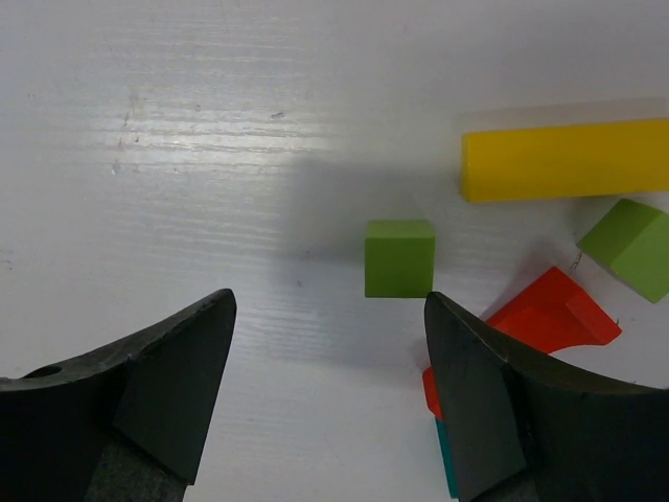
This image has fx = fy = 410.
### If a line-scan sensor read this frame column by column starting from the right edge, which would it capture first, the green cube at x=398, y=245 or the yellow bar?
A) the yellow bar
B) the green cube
A

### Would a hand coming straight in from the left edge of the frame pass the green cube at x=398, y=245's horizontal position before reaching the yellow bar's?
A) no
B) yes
B

